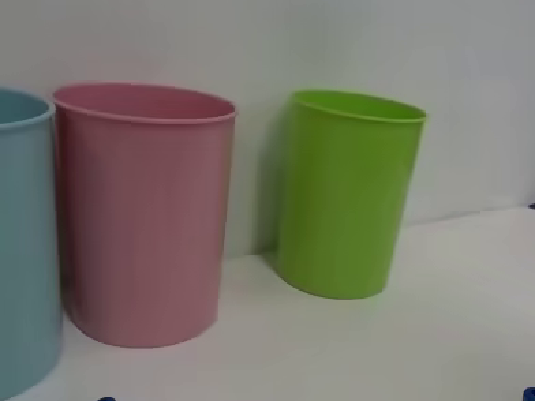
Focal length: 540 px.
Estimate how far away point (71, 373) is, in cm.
47.1
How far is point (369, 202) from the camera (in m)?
0.605
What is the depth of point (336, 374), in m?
0.524
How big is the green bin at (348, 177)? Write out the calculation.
Actual span ≈ 26.4 cm
Edges: (324, 296), (361, 95)
Span in the image = sqrt((361 - 324)^2 + (296 - 95)^2) = 204 px
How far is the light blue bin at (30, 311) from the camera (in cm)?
44.7
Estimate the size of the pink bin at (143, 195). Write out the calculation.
Actual span ≈ 26.3 cm
Edges: (130, 345), (145, 85)
Span in the image = sqrt((145 - 130)^2 + (345 - 85)^2) = 260 px
